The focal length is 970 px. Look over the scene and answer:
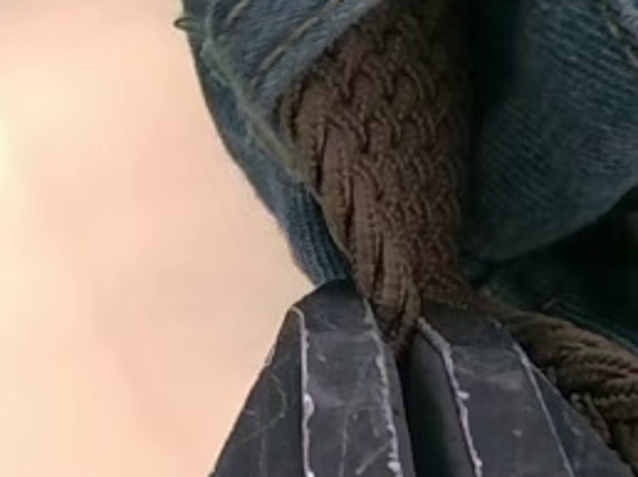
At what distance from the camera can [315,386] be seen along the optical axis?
0.239ft

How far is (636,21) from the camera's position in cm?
8.2

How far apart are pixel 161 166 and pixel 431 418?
120 millimetres

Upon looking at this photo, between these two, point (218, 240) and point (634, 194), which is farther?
point (218, 240)

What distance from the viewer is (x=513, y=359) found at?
0.08 m

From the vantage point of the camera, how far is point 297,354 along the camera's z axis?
78mm

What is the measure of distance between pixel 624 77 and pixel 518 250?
27 millimetres

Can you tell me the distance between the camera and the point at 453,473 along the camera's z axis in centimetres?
6.8

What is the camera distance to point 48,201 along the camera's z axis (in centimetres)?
19.3

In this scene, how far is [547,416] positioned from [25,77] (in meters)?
0.15

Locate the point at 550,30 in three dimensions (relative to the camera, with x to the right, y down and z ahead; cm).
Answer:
(2.1, -1.9, 8.7)

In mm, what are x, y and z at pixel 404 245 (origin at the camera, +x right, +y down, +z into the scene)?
(8, 1, 91)

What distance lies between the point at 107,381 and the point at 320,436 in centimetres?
12.5

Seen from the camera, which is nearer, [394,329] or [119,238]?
[394,329]

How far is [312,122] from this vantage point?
90mm

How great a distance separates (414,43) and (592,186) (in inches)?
0.90

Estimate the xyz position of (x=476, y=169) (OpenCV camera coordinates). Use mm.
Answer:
(17, -7, 101)

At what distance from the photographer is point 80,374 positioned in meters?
0.19

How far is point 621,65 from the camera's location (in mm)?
84
